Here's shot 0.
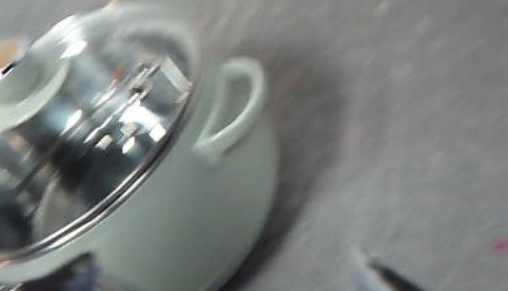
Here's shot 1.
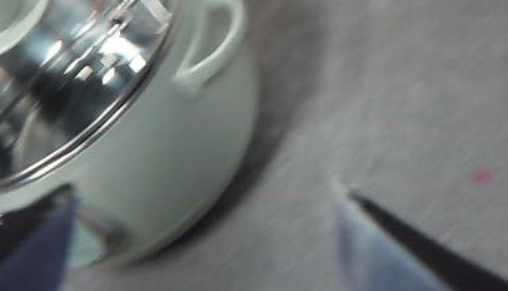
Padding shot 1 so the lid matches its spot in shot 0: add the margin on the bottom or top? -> top
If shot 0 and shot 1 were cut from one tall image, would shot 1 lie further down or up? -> down
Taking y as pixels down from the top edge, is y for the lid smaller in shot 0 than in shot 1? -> no
